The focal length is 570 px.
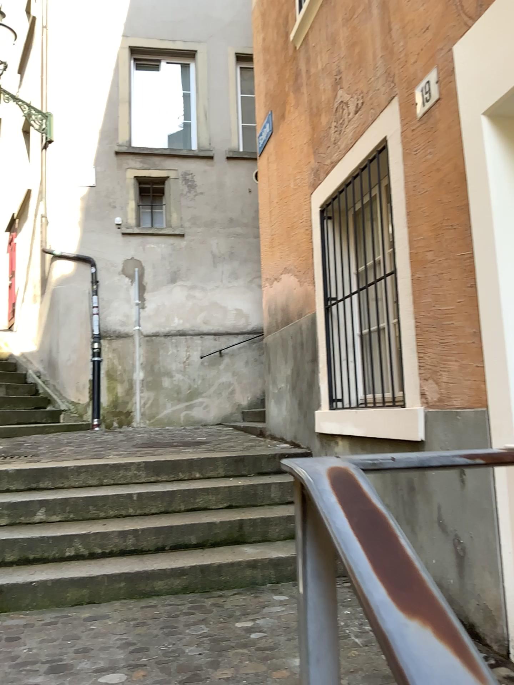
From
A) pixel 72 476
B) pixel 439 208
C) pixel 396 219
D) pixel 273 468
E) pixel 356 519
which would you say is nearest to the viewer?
pixel 356 519

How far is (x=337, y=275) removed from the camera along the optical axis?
4.09 m

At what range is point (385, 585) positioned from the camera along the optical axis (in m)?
0.39

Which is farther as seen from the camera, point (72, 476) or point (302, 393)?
point (302, 393)

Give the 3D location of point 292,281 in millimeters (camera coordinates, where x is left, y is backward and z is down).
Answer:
(-278, -4719, -490)

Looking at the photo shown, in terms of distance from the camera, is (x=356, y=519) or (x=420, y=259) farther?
(x=420, y=259)

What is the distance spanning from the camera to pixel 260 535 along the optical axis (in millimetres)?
3418

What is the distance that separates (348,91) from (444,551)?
2.66 metres

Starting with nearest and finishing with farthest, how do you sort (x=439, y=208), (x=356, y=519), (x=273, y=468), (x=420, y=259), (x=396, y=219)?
(x=356, y=519), (x=439, y=208), (x=420, y=259), (x=396, y=219), (x=273, y=468)

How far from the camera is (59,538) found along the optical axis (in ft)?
10.6

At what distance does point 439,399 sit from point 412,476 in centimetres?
52

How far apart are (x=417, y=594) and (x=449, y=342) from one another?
2.19 meters

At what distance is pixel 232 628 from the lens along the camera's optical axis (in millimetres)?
2480

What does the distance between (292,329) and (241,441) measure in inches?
39.0

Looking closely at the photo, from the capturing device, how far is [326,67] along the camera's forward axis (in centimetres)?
387

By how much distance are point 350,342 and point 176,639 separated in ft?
7.15

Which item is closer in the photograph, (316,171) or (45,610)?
(45,610)

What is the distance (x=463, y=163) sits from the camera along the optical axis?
7.58 ft

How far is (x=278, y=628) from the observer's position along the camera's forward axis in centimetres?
245

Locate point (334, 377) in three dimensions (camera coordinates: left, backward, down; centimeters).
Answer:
(-52, -389, 25)

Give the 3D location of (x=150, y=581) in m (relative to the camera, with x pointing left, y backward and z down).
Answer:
(0.57, -3.01, 1.26)

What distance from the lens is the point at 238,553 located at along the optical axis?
3172mm

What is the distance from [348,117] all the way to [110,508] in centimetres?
282
